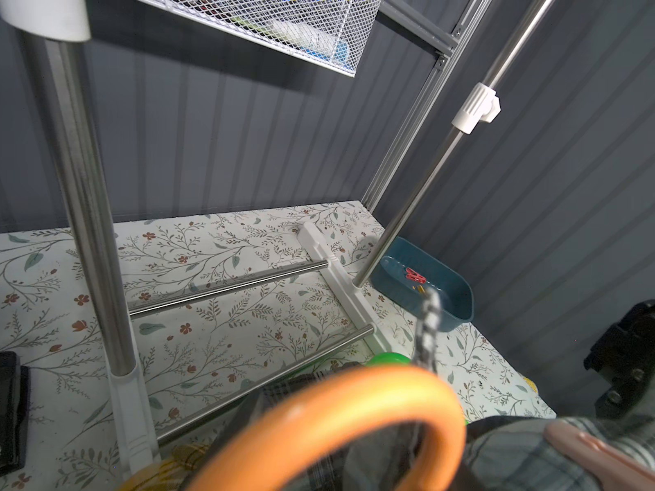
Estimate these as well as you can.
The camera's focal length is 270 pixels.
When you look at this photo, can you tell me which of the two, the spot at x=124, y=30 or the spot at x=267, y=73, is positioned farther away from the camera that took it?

the spot at x=267, y=73

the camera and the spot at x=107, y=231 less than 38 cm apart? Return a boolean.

true

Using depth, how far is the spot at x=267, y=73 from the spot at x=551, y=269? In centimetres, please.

68.1 cm

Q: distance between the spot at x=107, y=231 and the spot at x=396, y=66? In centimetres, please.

65.5 cm

